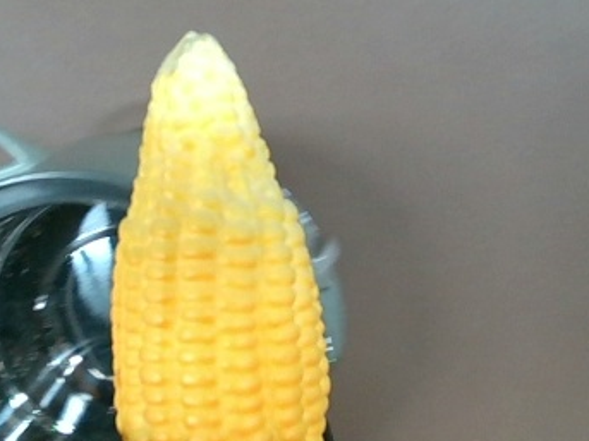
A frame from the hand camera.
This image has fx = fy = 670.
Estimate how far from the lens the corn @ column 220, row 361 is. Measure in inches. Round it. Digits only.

5

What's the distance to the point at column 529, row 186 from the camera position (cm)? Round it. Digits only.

43

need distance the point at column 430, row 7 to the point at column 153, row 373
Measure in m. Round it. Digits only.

0.35

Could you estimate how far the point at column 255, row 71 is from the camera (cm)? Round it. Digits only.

43

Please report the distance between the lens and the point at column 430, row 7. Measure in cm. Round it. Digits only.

41

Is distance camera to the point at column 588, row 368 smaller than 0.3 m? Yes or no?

No

